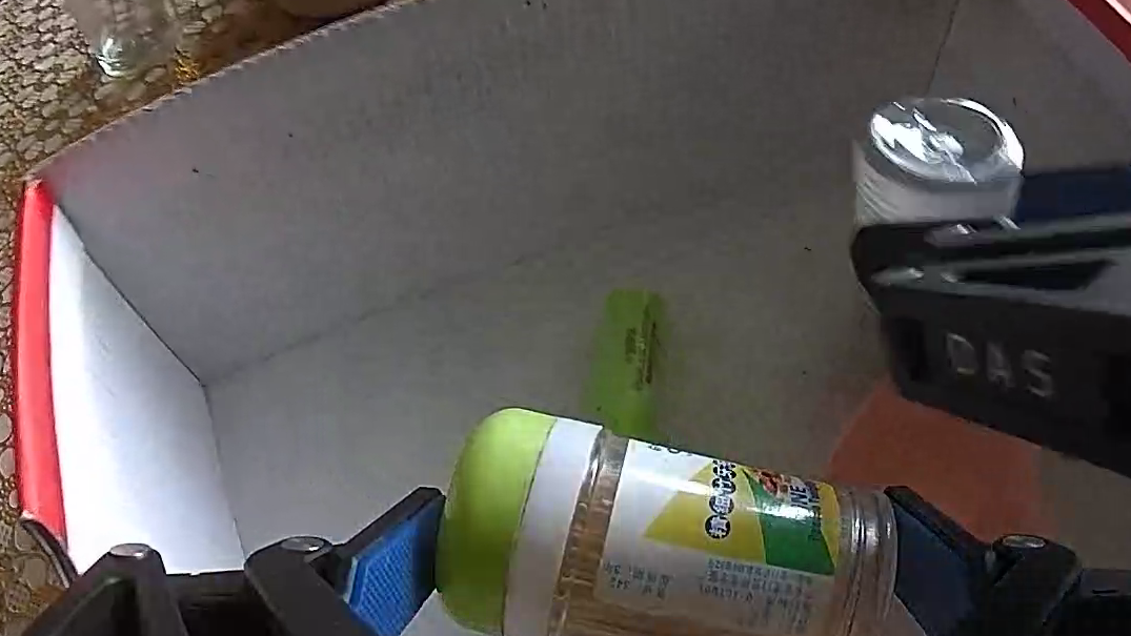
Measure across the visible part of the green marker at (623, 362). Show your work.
Actual size ≈ 2.0 cm
Edges: (590, 360), (657, 365)
Size in the image = √((657 − 590)² + (365 − 360)²) = 67 px
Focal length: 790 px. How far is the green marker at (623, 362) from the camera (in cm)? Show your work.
Distance = focal length × actual size / size in the image = 790 × 2.0 / 67 = 23.6 cm
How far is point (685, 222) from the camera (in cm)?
25.8
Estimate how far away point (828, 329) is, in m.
0.241
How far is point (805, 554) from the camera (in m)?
0.122
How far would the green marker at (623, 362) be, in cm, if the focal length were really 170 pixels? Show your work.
Distance = focal length × actual size / size in the image = 170 × 2.0 / 67 = 5.1 cm
